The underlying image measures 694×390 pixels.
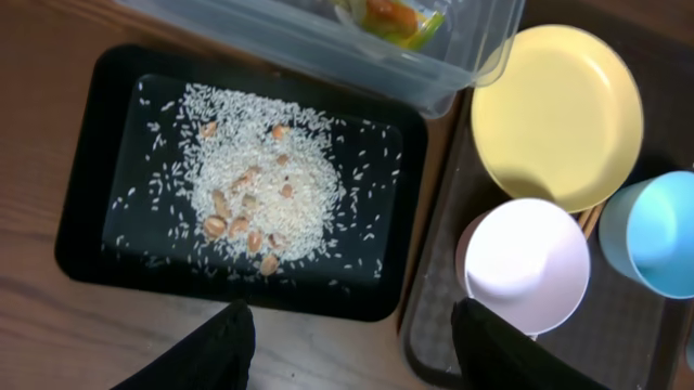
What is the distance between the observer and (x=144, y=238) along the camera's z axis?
30.4 centimetres

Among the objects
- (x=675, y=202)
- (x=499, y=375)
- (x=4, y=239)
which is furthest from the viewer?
(x=675, y=202)

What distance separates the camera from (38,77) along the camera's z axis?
0.30m

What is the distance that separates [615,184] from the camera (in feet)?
1.14

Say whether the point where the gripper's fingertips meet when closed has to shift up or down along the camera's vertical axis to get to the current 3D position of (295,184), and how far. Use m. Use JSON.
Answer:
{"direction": "up", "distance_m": 0.044}

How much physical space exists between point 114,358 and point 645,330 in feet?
1.73

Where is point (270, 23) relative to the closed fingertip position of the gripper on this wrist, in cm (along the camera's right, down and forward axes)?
(-5.4, -15.4, 14.9)

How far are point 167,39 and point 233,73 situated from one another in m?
0.07

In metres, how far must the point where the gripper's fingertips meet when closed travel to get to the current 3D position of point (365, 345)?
0.26

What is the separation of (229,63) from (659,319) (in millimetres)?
513

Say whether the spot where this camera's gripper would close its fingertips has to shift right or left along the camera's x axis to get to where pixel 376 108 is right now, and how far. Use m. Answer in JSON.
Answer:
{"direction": "right", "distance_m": 0.025}

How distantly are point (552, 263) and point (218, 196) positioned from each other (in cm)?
32.7

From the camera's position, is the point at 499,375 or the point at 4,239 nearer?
the point at 499,375

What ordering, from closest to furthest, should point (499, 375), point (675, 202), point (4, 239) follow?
point (499, 375)
point (4, 239)
point (675, 202)

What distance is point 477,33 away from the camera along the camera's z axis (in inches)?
12.80

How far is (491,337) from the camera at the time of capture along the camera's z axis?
0.07 m

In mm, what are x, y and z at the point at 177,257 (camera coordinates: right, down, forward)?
(-151, 54, 307)

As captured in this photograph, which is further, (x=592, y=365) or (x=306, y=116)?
(x=592, y=365)

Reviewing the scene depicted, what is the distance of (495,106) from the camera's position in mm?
348

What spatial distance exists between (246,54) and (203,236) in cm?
16.8

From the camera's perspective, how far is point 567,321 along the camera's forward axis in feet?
1.18

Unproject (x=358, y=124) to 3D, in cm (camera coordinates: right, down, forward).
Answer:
(0.8, -6.8, 33.4)

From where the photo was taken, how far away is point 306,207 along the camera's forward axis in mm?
321

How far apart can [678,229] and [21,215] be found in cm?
62.7

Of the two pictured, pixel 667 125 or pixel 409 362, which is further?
pixel 667 125

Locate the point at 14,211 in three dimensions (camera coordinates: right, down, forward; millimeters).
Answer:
(-280, 13, 292)

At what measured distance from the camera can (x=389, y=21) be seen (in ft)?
0.99
